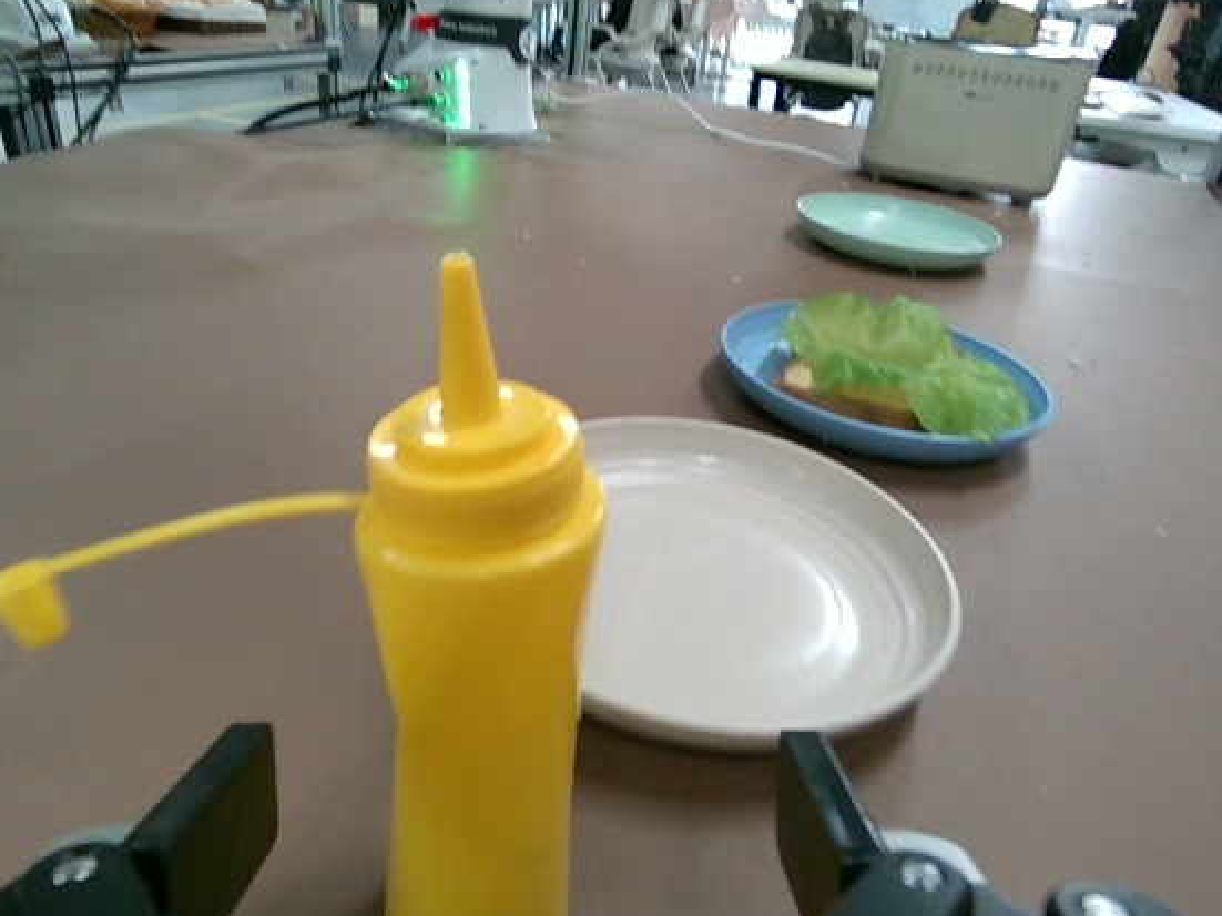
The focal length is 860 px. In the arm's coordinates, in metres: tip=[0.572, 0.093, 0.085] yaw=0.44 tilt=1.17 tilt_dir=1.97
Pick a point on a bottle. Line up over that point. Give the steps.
Bottle: pixel (480, 628)
Spot straight below the gripper: (534, 746)
Gap right in the picture ≈ -0.010 m
Gap up in the picture ≈ -0.005 m, after correcting for the viewing angle (in raw pixels, the point is above the landing spot)
Picture right, in the arm's axes = (cos(yaw), sin(yaw)) = (cos(0.44), sin(0.44)) = (0.905, 0.426)
Picture up, in the arm's axes = (-sin(yaw), cos(yaw)) = (-0.426, 0.905)
Move = gap right × picture right + gap up × picture up = -0.010 × (0.905, 0.426) + (-0.005) × (-0.426, 0.905) = (-0.007, -0.009) m
New position = tip + move = (0.572, 0.093) + (-0.007, -0.009) = (0.565, 0.084) m
Distance to move = √((-0.007)² + (-0.009)²) = 0.011 m
Lined up to begin with (within 0.02 m)? 0.011 < 0.02, so yes
